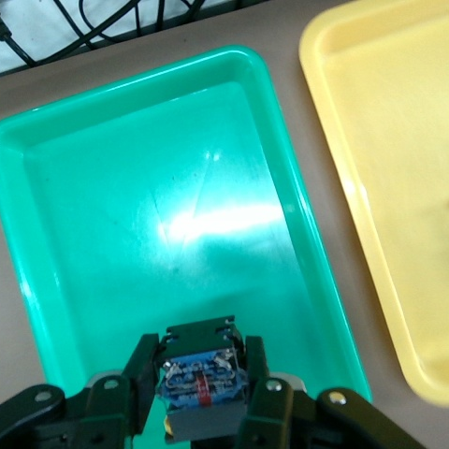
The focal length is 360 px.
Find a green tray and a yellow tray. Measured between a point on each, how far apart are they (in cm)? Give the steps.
Green tray: pixel (149, 191), depth ≈ 32.3 cm
Yellow tray: pixel (415, 79), depth ≈ 31.6 cm
Difference across the image ≈ 25.5 cm
Depth difference = 32.3 − 31.6 = 0.7 cm
Distance = √(difference across the image² + depth difference²) = √(25.5² + 0.7²) = 25.5 cm
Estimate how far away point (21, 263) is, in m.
0.303
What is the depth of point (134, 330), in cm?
31.9
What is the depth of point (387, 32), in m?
0.315
